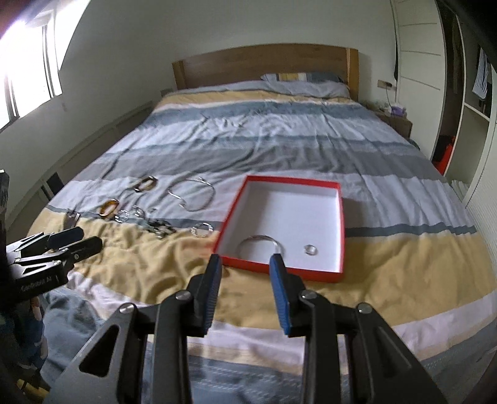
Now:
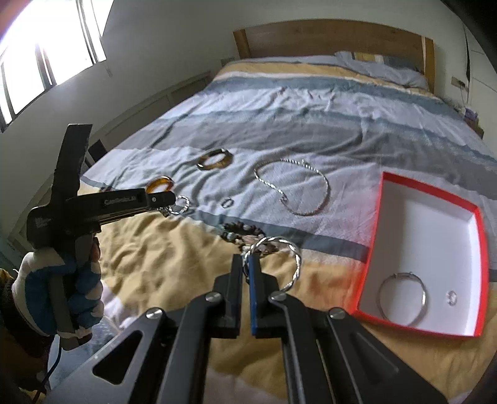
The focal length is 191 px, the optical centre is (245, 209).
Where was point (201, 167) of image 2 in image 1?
[137, 190]
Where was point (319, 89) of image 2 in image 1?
[235, 115]
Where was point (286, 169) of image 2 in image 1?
[189, 185]
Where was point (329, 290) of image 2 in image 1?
[203, 248]
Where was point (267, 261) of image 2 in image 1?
[170, 238]
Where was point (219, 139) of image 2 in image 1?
[150, 169]
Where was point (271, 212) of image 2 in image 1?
[175, 212]
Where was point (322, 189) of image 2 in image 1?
[208, 194]
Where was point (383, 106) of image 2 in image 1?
[286, 122]
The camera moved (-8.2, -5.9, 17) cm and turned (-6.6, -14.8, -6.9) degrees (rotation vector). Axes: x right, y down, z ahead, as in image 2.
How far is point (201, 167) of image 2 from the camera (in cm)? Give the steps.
In image 1: (137, 190)
Lens distortion: too large to triangulate
Depth by eye ≈ 38.9 cm
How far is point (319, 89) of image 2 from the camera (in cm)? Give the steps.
In image 1: (235, 115)
Lens distortion: too large to triangulate
Depth by eye ≈ 68.2 cm
